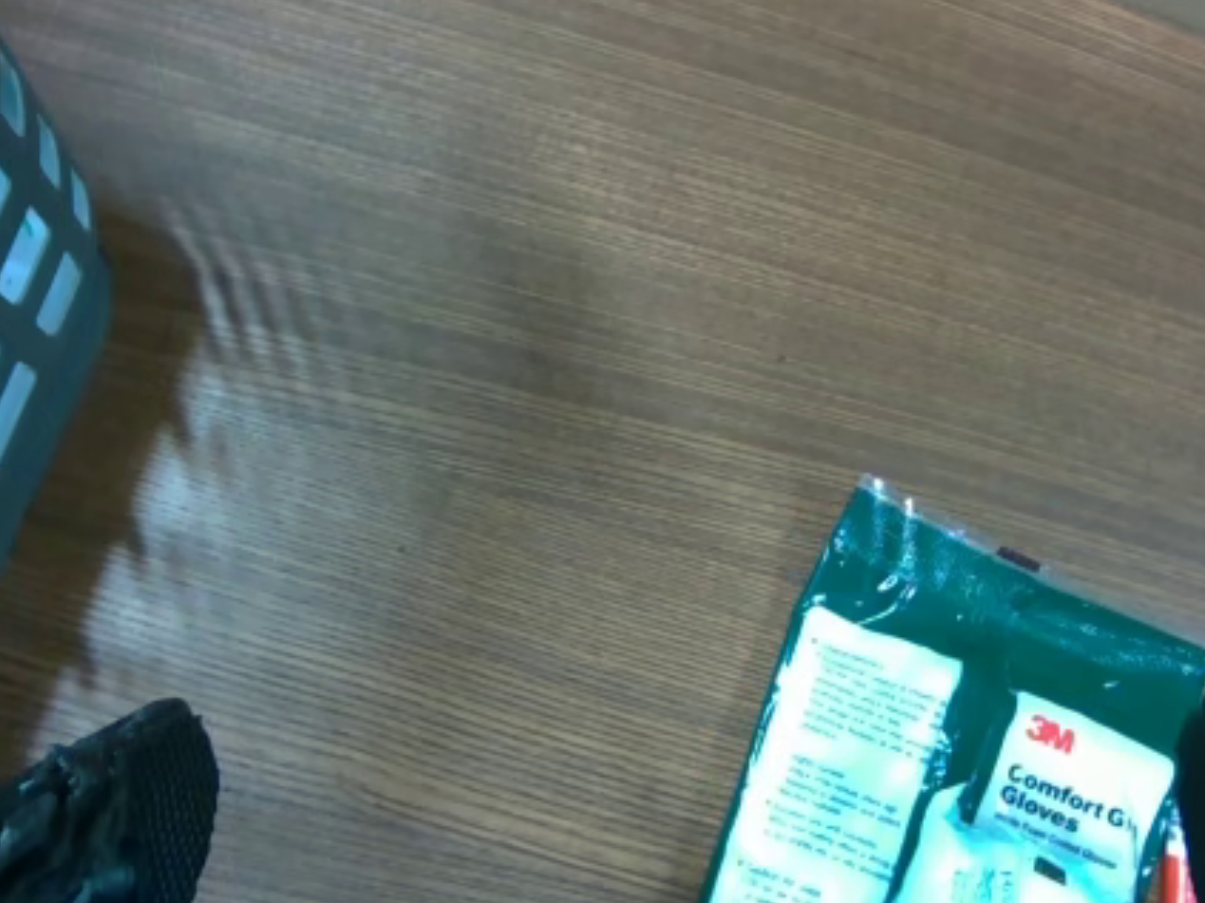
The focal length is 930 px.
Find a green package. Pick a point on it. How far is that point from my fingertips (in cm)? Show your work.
Where the fingertips would meet: pixel (688, 750), depth: about 9.5 cm
Green package: pixel (952, 801), depth: about 28.1 cm
Ahead = object depth - fingertip depth = 28.1 - 9.5 = 18.6 cm
Right of the fingertips: about 7.9 cm
Down from the fingertips: about 8.2 cm
Distance = sqrt(ahead^2 + right^2 + down^2) = sqrt(18.6^2 + 7.9^2 + 8.2^2) = 21.8 cm
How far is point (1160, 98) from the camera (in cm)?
39.0
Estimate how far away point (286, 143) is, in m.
0.32
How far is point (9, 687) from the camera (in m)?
0.26
